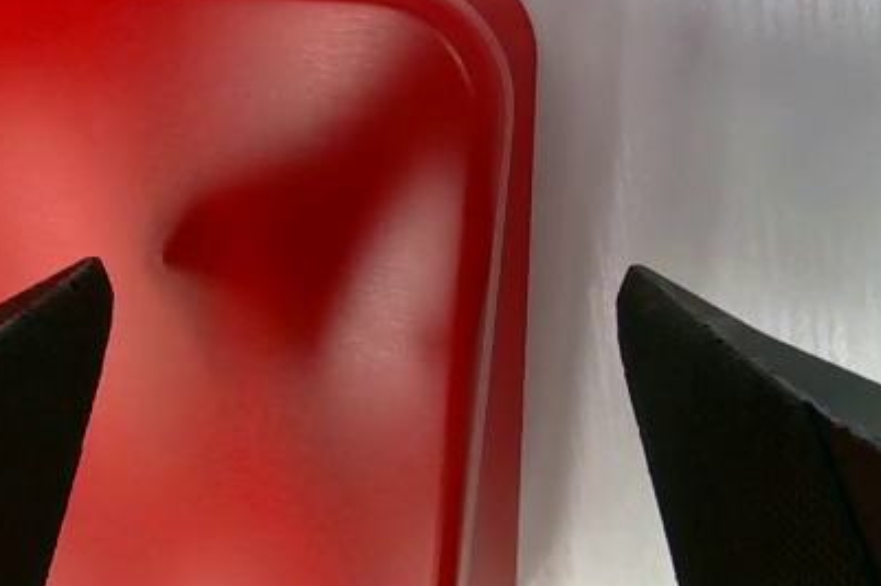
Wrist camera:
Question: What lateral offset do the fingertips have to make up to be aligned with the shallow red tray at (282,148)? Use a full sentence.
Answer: The left/right gap between the gripper fingers and the shallow red tray at (282,148) measures 1.2 cm left.

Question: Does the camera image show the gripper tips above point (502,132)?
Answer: No.

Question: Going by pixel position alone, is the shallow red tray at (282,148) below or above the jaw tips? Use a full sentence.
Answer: The shallow red tray at (282,148) appears above the jaw tips in the photo.

